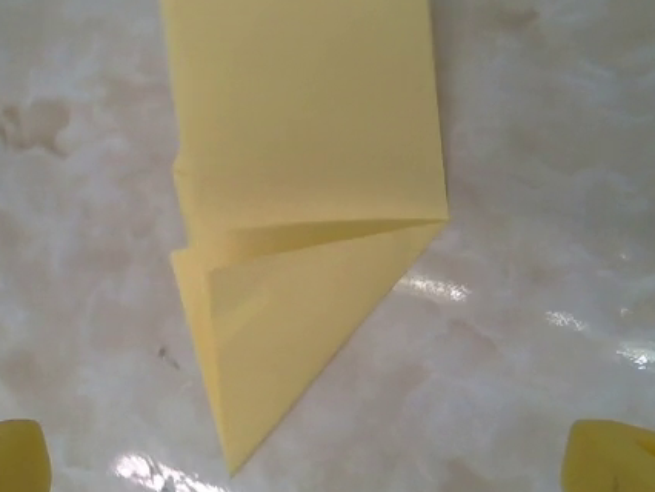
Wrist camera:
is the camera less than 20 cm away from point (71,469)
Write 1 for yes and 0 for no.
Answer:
0
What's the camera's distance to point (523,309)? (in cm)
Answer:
22.0 cm
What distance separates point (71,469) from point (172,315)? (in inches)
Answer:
3.3 in
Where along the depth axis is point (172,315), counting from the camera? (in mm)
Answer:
255 mm
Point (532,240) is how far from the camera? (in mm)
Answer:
221 mm
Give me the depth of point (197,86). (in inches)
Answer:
8.0 in
